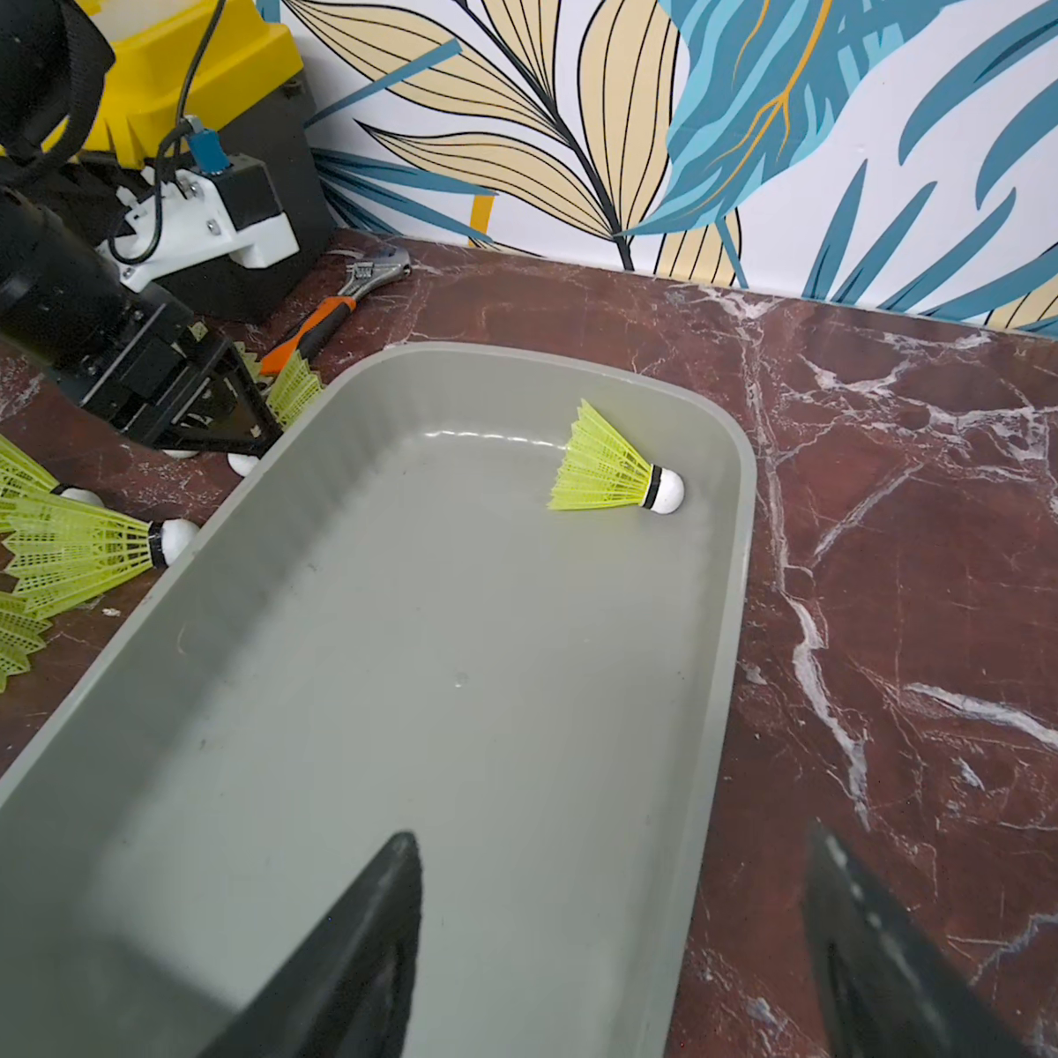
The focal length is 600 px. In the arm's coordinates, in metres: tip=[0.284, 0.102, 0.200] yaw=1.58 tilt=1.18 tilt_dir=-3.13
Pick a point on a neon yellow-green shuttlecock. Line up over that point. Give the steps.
Neon yellow-green shuttlecock: at (80, 548)
Spot straight below the gripper: (608, 988)
Offset right in the picture: about -0.286 m
Offset up in the picture: about 0.173 m
Picture right, in the arm's axes = (cos(yaw), sin(yaw)) = (cos(1.58), sin(1.58)) = (-0.009, 1.000)
Picture up, in the arm's axes = (-sin(yaw), cos(yaw)) = (-1.000, -0.009)
Move = offset right * picture right + offset up * picture up = -0.286 * (-0.009, 1.000) + 0.173 * (-1.000, -0.009) = (-0.170, -0.288) m
Target = tip + move = (0.284, 0.102) + (-0.170, -0.288) = (0.114, -0.186) m
Distance to move = sqrt((-0.170)^2 + (-0.288)^2) = 0.334 m
Already lined up (within 0.02 m)? 0.334 >= 0.02, so no
